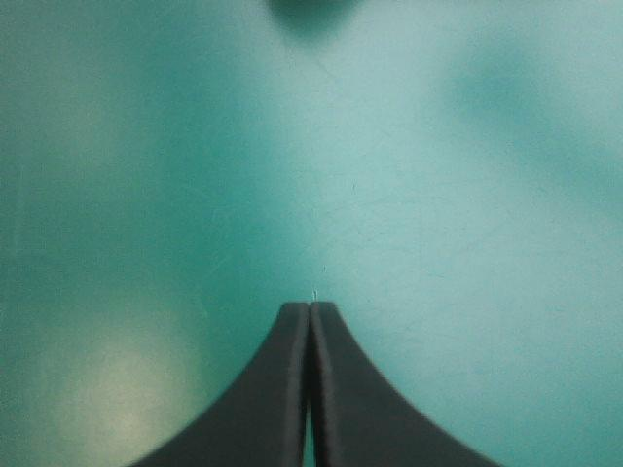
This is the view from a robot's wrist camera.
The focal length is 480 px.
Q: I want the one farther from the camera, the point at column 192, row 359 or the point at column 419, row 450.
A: point at column 192, row 359
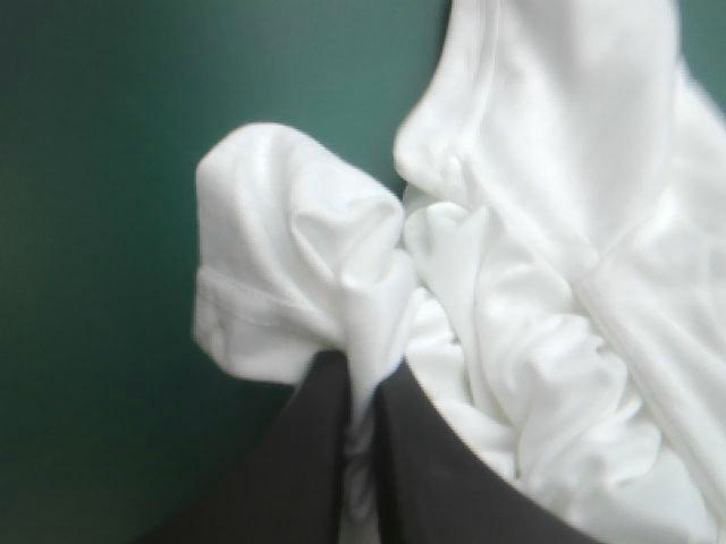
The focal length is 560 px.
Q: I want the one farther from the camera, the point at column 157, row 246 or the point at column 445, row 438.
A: point at column 157, row 246
